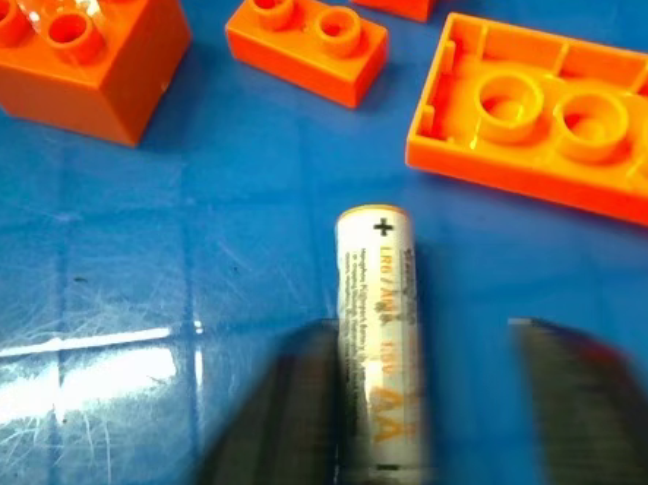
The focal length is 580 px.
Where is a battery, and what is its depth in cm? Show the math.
Position in the image: (385, 364)
Opposite edges: (338, 348), (420, 347)
Size in pixels = sqrt((420 - 338)^2 + (348 - 347)^2) = 82 px
Physical size: about 1.4 cm
Distance from the camera = focal length * physical size / size in pixels = 580 * 1.4 / 82 = 9.9 cm
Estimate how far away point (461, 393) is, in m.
0.104
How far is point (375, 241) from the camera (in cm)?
10.1
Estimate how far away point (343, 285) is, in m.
0.104
